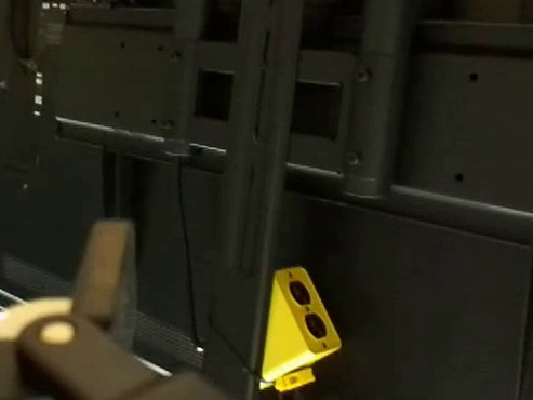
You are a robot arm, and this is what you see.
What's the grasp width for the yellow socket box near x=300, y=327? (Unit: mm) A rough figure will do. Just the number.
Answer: 75
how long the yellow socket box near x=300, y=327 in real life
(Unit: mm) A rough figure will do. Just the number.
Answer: 116
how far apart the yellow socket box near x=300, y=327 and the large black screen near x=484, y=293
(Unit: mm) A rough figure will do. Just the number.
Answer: 187
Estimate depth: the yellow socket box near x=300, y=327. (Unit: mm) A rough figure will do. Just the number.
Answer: 806
